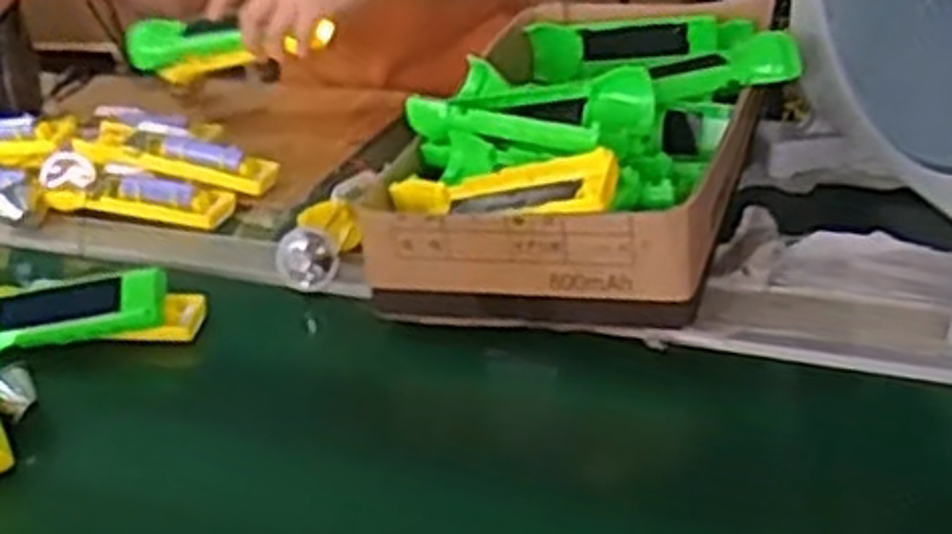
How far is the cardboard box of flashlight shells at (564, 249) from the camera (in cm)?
84.2
